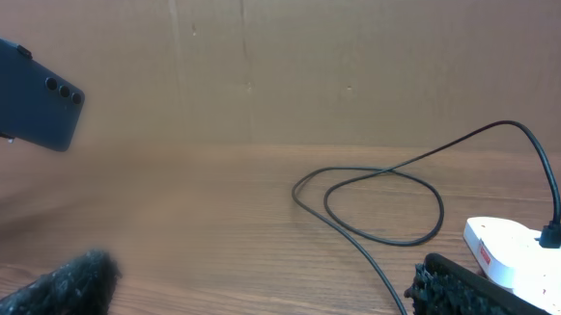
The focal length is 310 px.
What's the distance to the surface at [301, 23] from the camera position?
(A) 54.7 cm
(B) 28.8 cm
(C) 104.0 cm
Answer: (A) 54.7 cm
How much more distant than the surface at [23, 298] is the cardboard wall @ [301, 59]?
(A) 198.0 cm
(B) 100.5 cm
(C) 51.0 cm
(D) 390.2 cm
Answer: (C) 51.0 cm
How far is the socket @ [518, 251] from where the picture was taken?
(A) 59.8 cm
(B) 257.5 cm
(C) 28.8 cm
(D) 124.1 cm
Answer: (C) 28.8 cm
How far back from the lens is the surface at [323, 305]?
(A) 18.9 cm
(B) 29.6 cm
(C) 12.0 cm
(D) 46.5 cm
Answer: (B) 29.6 cm
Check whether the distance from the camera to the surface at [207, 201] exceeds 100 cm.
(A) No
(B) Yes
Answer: (A) No
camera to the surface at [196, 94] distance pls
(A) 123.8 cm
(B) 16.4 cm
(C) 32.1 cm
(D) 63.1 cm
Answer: (D) 63.1 cm
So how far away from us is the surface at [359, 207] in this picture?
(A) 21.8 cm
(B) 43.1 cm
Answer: (B) 43.1 cm
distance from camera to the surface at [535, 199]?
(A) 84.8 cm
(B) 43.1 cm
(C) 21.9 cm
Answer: (B) 43.1 cm
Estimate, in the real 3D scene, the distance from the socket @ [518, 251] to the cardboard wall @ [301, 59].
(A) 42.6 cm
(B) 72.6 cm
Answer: (A) 42.6 cm
